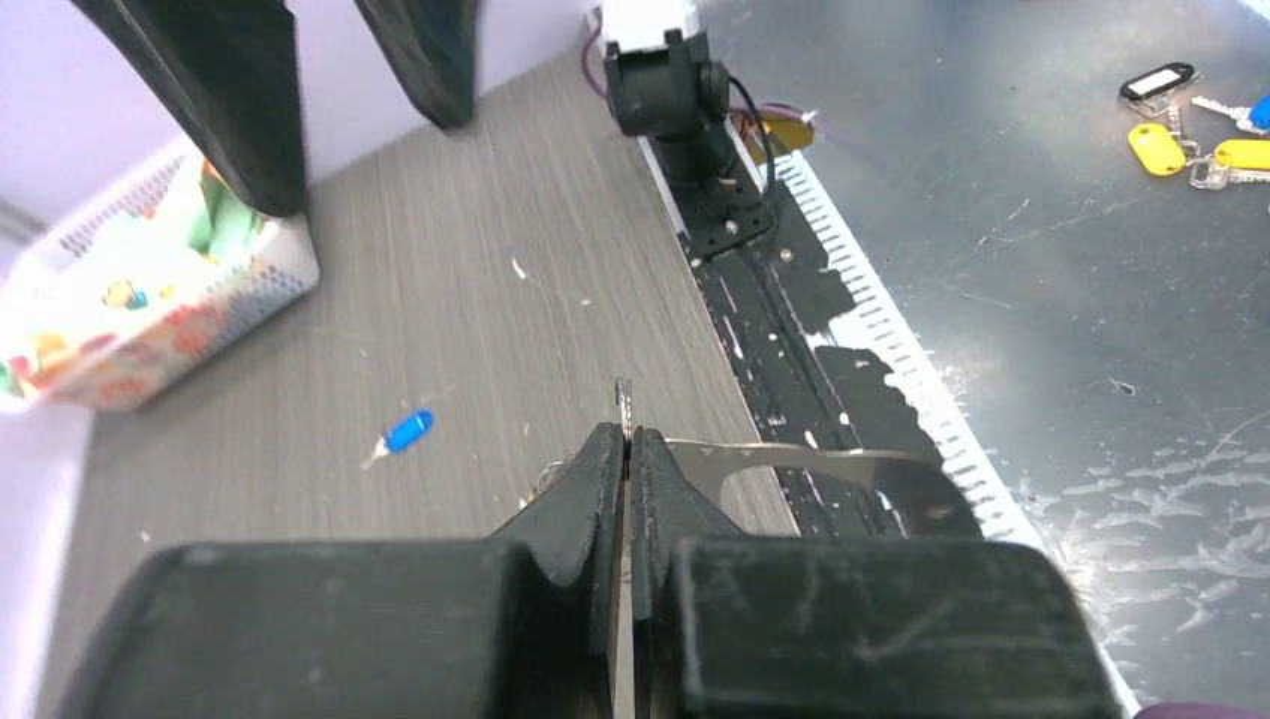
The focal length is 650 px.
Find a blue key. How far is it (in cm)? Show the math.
Location: (403, 435)
Opposite edges: (365, 460), (430, 417)
Apparent size = sqrt((430 - 365)^2 + (460 - 417)^2) = 78 px
True size: about 7.2 cm
Distance from the camera = focal length * true size / apparent size = 650 * 7.2 / 78 = 60.0 cm
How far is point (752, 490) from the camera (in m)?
0.456
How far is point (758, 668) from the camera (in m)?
0.031
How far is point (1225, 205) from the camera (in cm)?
43.0
